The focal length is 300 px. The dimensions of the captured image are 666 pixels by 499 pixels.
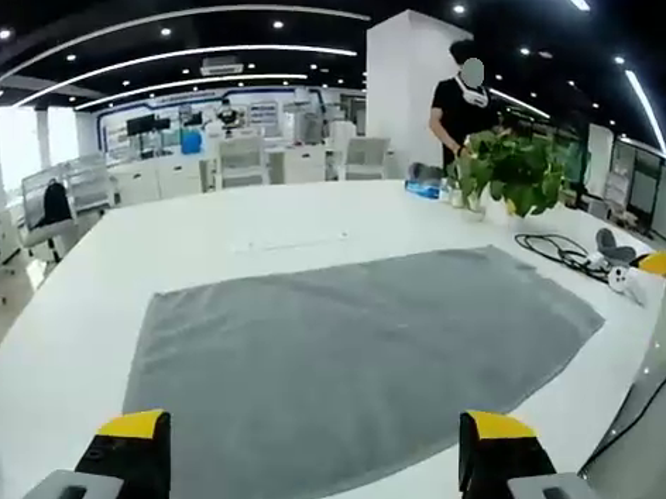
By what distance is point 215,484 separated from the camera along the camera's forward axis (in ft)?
0.533

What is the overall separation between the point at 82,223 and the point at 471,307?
9.552ft

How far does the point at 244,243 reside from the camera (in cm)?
59.8

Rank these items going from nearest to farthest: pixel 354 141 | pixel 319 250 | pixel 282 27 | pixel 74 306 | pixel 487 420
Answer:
pixel 487 420
pixel 74 306
pixel 319 250
pixel 354 141
pixel 282 27

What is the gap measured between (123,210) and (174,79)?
6203 mm

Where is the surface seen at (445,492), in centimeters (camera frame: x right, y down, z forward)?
(9.0, 18.6, 16.3)

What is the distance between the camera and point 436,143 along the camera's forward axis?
2.996 meters

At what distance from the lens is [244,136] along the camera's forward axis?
2.753 meters

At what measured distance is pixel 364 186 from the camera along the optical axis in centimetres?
115.2

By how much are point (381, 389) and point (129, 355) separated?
0.295m

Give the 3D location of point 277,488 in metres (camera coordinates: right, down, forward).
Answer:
(-0.041, 0.176, 0.167)

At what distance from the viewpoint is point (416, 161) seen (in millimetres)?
3056

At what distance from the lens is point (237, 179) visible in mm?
2651

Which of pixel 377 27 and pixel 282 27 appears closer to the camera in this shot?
pixel 377 27

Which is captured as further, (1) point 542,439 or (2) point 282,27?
(2) point 282,27

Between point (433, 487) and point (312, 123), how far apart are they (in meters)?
3.747

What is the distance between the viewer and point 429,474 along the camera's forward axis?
0.595 ft

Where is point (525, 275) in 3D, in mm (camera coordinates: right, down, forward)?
(389, 42, 513)

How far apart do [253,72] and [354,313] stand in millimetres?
6569

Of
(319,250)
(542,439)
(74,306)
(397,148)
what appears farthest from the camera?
(397,148)

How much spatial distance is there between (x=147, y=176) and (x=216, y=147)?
705 mm

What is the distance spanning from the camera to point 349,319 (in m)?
0.375
